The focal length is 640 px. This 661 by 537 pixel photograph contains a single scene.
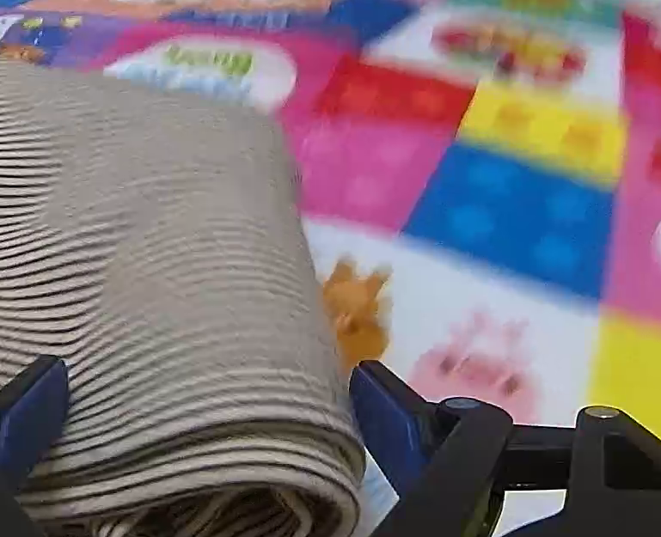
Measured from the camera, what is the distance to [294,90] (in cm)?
39.9

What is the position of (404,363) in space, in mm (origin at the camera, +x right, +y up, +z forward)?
(27, -34, 228)

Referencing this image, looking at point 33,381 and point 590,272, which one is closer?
point 33,381

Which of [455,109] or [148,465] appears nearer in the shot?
[148,465]

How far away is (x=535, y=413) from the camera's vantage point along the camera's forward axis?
21.0cm

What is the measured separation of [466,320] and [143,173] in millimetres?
138

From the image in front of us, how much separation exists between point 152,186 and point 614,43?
0.52 m

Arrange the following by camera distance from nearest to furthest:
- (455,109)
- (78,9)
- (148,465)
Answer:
(148,465)
(455,109)
(78,9)

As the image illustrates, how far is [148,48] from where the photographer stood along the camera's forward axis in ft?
1.51

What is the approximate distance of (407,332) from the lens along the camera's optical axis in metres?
0.24

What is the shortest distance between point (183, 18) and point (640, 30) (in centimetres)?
45.7

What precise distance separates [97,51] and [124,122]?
33.0 centimetres

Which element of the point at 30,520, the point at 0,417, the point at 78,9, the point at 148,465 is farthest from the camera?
the point at 78,9

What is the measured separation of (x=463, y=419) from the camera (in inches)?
3.74

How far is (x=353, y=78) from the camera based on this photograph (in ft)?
1.33

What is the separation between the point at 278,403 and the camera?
11.9 centimetres

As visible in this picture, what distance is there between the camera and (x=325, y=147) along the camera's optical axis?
345 millimetres

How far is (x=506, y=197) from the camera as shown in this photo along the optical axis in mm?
308

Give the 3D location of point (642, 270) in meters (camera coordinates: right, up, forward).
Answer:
(0.146, -0.003, 0.273)

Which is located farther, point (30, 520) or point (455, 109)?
point (455, 109)

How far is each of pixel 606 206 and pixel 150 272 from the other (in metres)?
0.25

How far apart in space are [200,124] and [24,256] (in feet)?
0.24

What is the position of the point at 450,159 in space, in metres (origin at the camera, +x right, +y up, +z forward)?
(0.064, 0.056, 0.329)
